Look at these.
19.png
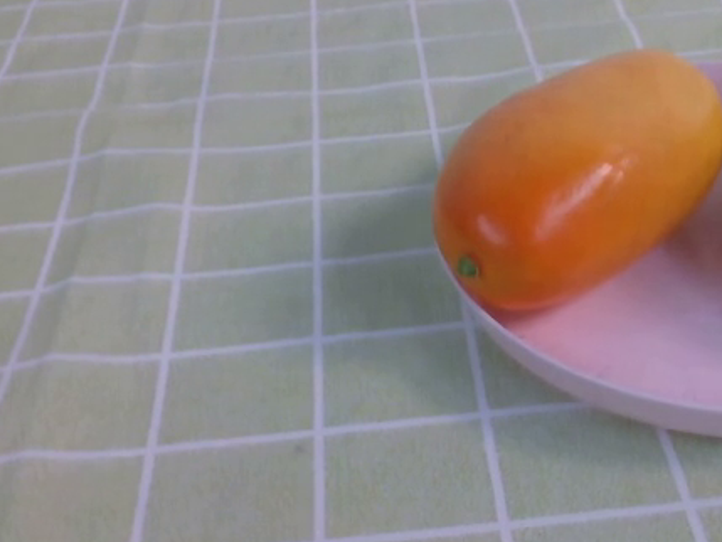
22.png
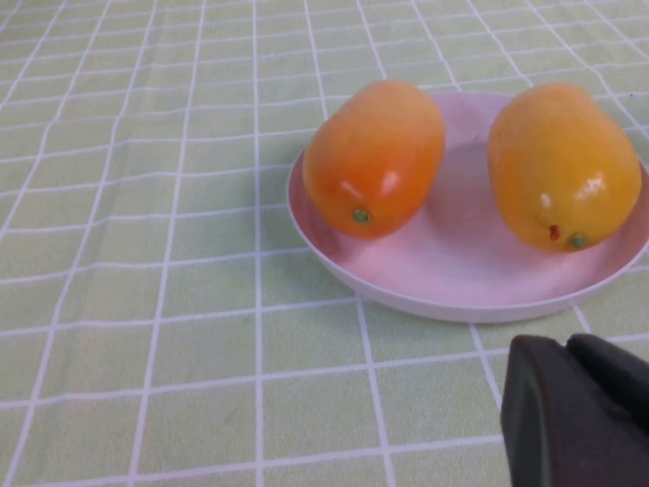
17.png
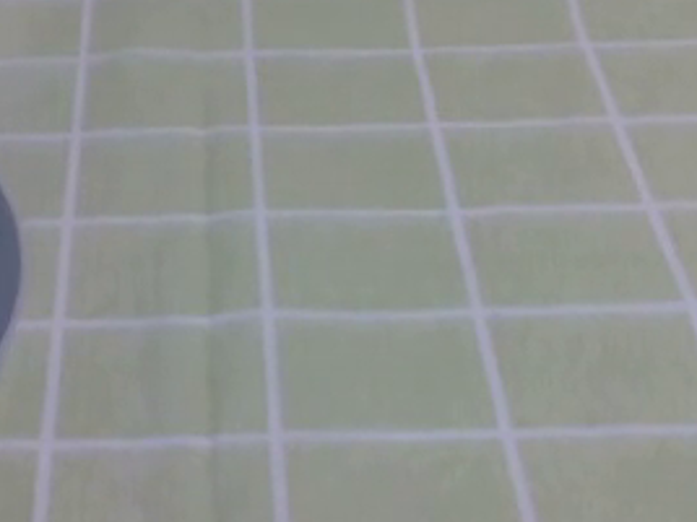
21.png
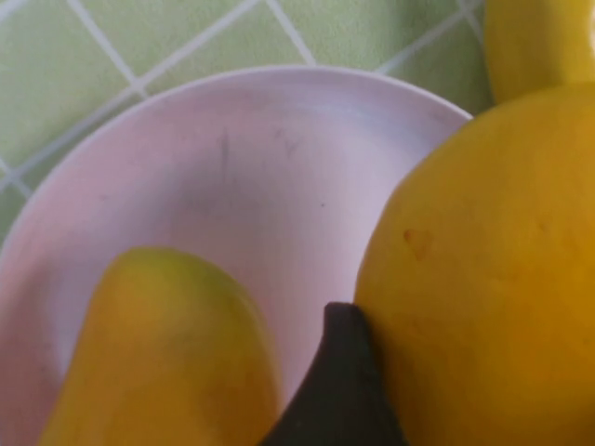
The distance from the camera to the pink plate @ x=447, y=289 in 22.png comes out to 29 centimetres.
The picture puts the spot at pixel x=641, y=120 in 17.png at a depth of 46 centimetres.
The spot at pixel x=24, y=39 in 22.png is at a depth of 56 centimetres.
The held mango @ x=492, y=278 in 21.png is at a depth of 8 centimetres.
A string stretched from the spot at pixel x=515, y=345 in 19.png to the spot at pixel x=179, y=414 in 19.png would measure 10 centimetres.
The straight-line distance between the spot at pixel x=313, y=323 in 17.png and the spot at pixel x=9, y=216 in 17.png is 8 centimetres.
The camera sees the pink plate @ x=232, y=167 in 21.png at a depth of 18 centimetres.
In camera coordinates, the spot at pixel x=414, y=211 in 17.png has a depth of 42 centimetres.
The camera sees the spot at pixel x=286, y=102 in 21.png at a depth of 17 centimetres.
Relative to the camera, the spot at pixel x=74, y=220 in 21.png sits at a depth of 18 centimetres.
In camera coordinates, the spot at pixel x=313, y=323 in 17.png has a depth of 38 centimetres.
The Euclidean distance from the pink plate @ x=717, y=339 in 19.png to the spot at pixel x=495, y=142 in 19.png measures 9 centimetres.
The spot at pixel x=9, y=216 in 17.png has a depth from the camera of 38 centimetres.
